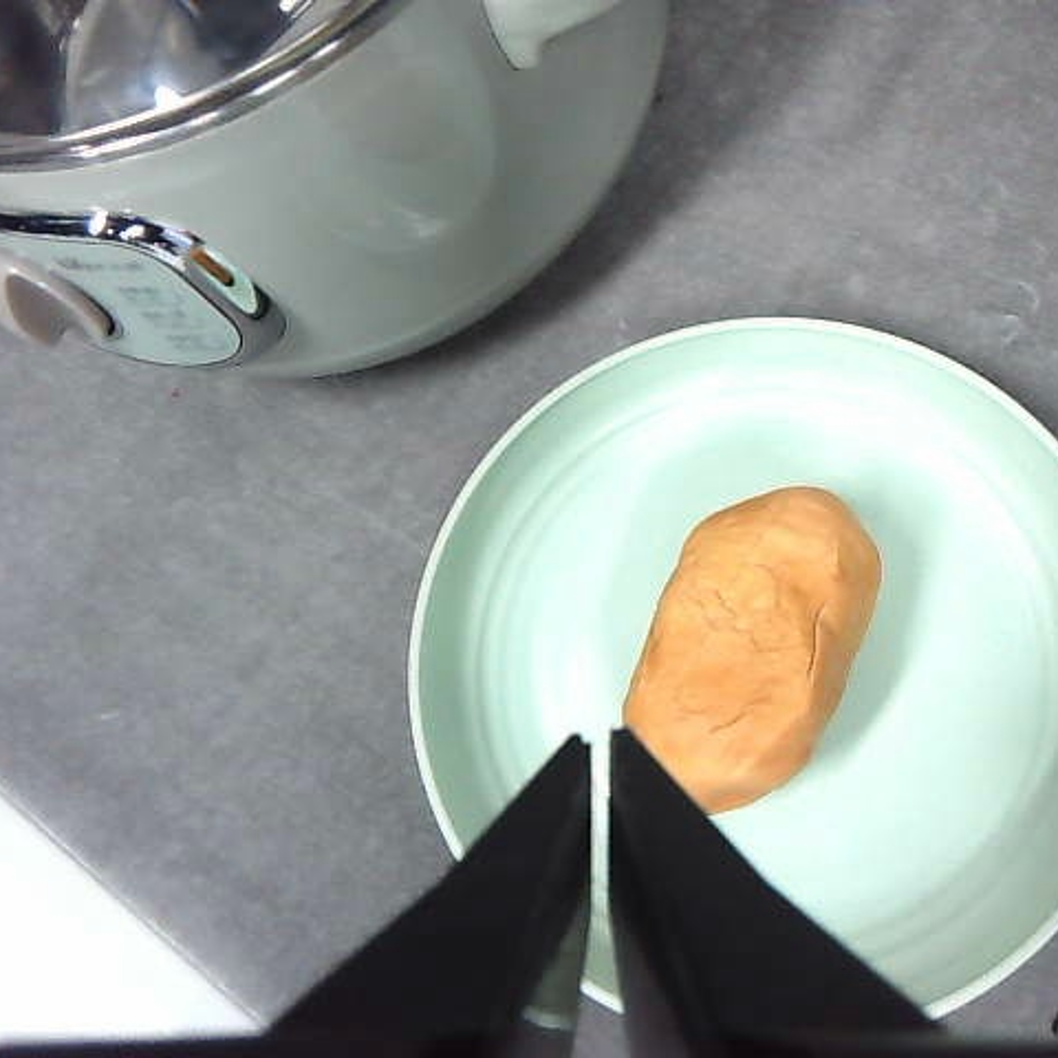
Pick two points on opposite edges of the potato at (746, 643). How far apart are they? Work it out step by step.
True size ≈ 5.1 cm
Edge pixels: (658, 609), (845, 681)
Apparent size = √((845 - 658)² + (681 - 609)²) = 200 px
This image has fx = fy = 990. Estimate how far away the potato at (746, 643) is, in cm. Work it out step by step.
Depth = focal length × true size / apparent size = 990 × 5.1 / 200 = 25.2 cm
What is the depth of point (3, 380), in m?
0.399
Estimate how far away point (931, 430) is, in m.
0.296
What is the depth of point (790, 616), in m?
0.243
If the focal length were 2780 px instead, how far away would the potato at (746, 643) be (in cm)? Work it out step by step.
Depth = focal length × true size / apparent size = 2780 × 5.1 / 200 = 70.9 cm
